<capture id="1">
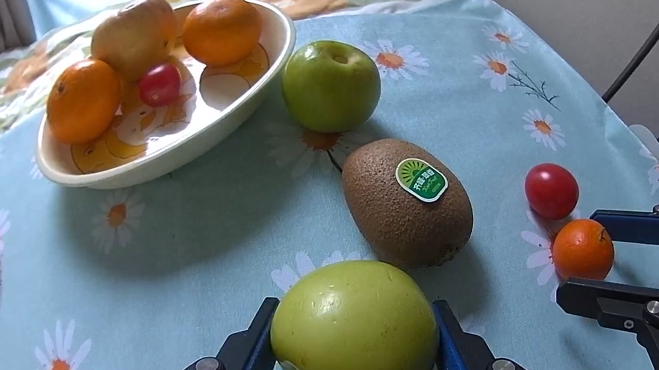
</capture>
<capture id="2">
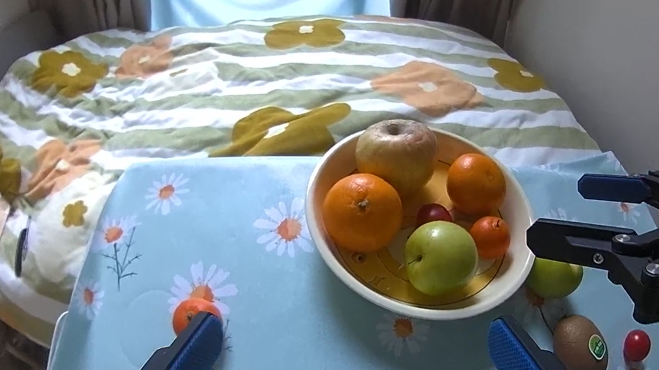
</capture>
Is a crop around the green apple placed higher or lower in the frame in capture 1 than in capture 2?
higher
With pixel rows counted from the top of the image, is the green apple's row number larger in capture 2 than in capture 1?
yes
